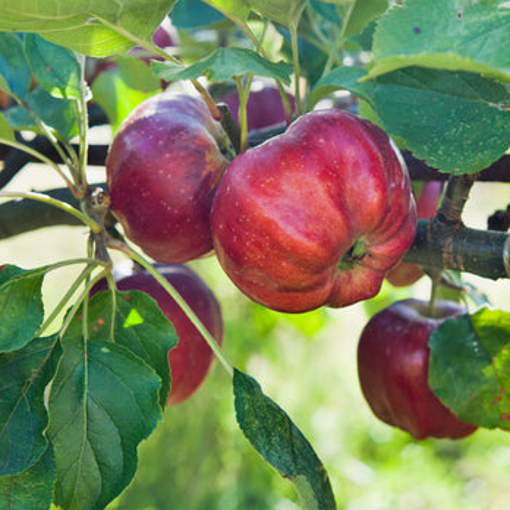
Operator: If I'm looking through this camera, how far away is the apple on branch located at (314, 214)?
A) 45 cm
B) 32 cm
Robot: A
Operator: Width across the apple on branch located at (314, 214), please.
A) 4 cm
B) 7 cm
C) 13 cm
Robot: B
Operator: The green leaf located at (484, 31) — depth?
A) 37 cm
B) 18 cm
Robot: A
